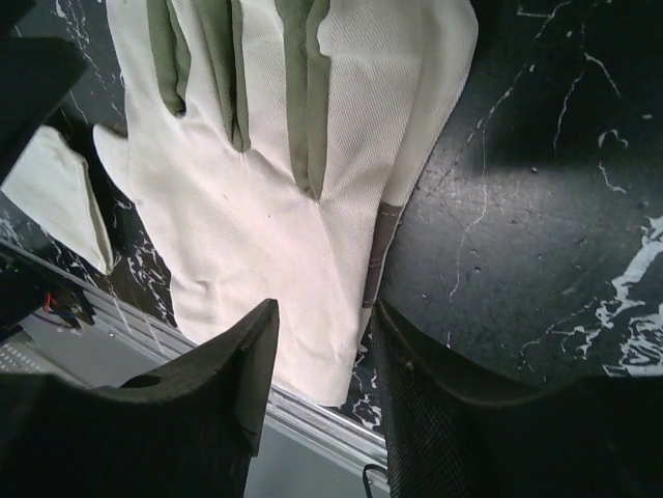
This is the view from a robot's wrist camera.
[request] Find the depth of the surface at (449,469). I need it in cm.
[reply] 5.9 centimeters
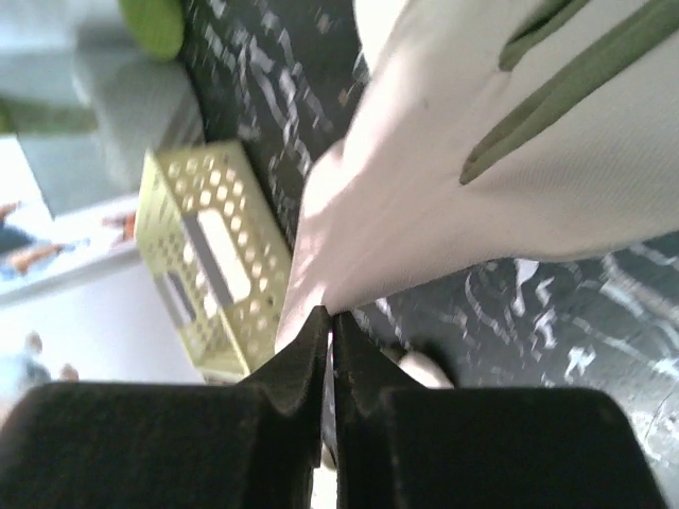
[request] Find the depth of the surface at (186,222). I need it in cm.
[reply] 33.4 centimeters
